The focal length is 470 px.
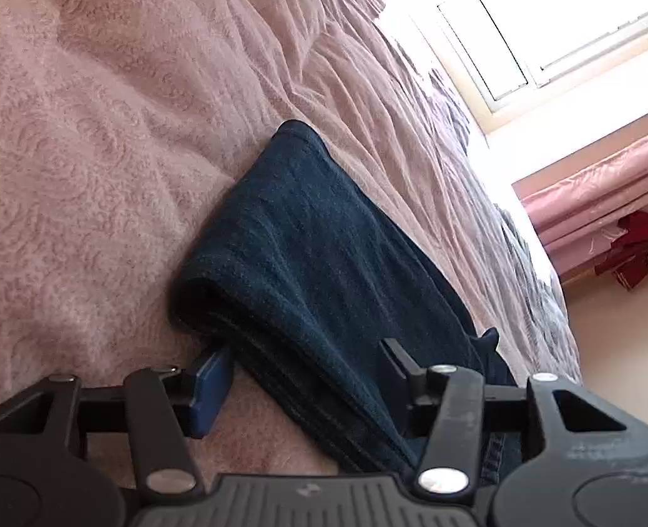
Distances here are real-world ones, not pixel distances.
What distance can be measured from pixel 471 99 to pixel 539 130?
489 mm

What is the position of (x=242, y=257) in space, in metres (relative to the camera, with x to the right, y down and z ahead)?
(-0.030, -0.002, 0.172)

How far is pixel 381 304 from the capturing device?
27.4cm

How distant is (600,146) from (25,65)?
2.344 m

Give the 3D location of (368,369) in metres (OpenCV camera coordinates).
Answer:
(0.022, 0.053, 0.229)

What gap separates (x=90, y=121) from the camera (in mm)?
144

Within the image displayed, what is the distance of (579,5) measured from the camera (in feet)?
6.977

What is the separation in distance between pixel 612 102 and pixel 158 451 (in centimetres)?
266.9

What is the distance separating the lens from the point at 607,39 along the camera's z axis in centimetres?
222.1

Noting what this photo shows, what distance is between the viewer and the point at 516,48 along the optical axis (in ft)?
7.844

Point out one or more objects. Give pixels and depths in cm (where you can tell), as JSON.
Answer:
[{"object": "jeans", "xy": [321, 264], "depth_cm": 22.4}, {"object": "bright window", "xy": [570, 13]}]

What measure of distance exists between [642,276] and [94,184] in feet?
8.365

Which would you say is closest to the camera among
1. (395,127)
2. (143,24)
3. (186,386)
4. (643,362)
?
(186,386)

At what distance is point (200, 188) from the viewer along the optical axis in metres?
0.195

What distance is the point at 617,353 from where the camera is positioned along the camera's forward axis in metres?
1.916

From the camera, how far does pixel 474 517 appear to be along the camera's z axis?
0.181ft

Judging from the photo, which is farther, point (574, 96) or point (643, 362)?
point (574, 96)

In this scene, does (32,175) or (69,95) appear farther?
(69,95)
